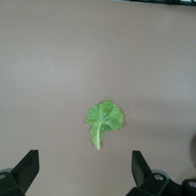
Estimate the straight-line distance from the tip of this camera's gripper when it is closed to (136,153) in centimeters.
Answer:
5.5

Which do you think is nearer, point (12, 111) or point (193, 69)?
point (193, 69)

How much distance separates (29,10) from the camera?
22.16 inches

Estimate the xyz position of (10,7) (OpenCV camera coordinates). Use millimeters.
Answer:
(-316, -329, 566)

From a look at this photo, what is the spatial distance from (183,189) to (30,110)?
577 millimetres

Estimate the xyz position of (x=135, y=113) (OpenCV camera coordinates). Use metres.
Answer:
(0.133, 0.056, 0.566)

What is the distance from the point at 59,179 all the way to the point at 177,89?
21.55 inches

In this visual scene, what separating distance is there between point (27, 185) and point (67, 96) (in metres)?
0.46

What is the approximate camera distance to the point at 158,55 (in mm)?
548

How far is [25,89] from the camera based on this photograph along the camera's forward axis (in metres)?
0.58

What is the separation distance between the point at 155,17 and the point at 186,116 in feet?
1.17

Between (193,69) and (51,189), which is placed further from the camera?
(51,189)

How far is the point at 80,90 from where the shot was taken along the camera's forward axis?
1.876 ft

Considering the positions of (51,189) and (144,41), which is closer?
(144,41)

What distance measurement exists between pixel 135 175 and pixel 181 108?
1.621 feet

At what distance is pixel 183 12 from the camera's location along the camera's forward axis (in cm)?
53.5

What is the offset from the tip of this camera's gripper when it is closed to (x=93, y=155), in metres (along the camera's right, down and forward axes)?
(-0.004, 0.149, 0.421)

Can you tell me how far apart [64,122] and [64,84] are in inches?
5.50

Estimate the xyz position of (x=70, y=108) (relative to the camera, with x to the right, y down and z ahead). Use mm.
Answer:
(-100, 37, 578)

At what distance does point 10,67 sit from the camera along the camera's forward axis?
58.0 cm

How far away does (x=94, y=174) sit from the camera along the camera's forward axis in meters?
0.59

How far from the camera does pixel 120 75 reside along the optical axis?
0.56 metres

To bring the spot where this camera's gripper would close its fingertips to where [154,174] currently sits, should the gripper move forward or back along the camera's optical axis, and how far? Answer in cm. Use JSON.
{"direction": "back", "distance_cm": 5.4}

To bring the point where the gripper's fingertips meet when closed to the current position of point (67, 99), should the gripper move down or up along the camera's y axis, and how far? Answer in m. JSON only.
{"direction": "up", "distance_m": 0.059}

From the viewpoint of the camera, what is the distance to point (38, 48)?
57.0cm
